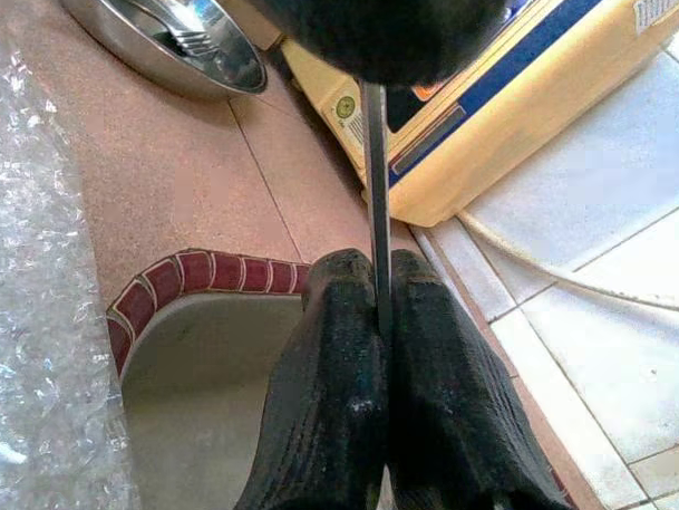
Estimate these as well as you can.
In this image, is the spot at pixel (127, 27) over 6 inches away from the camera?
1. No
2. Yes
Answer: 2. Yes
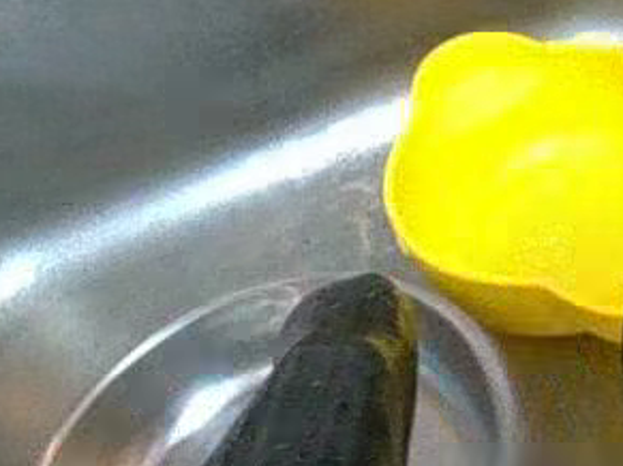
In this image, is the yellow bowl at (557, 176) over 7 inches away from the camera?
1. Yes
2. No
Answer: 1. Yes
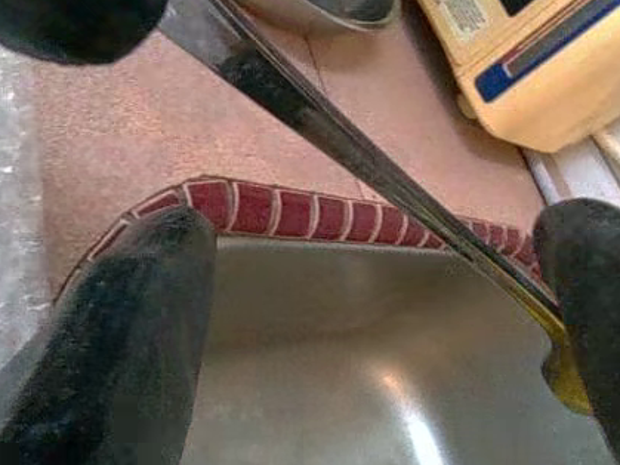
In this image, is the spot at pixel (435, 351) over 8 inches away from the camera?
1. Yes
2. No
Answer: 1. Yes
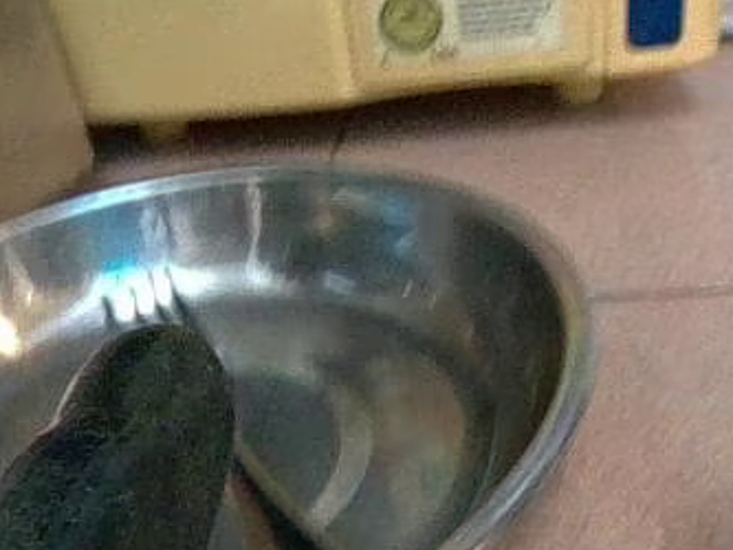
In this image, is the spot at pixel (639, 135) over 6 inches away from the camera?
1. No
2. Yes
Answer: 2. Yes
